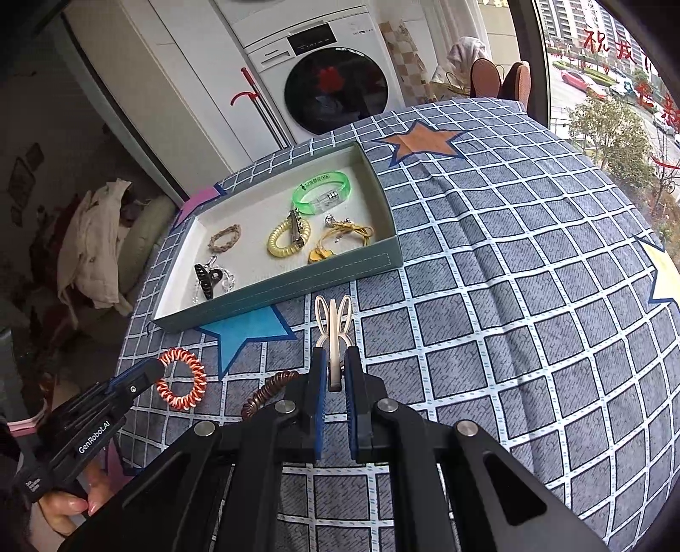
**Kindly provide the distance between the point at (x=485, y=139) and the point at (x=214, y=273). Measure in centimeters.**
40.9

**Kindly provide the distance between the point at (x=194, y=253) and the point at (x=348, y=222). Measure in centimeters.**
25.6

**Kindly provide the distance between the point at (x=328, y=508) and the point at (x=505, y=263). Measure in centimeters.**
22.5

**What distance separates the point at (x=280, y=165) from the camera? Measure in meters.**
0.440

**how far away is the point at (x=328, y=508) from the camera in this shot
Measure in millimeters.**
128

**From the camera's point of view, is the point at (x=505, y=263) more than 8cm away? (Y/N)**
Y

